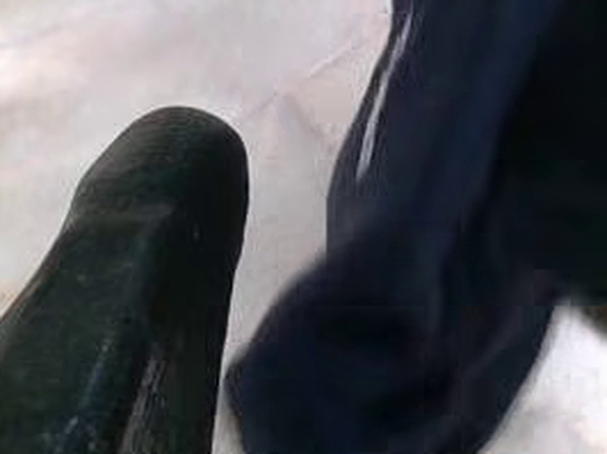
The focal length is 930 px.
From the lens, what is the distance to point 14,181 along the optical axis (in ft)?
2.720

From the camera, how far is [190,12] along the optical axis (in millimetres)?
867

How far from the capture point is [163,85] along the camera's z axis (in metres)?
0.854

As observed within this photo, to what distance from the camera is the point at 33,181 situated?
83.0 cm

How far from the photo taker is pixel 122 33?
2.819 ft

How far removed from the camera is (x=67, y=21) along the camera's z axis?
0.859 metres

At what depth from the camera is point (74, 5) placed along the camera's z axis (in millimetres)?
862

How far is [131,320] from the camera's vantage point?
0.211 ft

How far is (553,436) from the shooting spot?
781mm
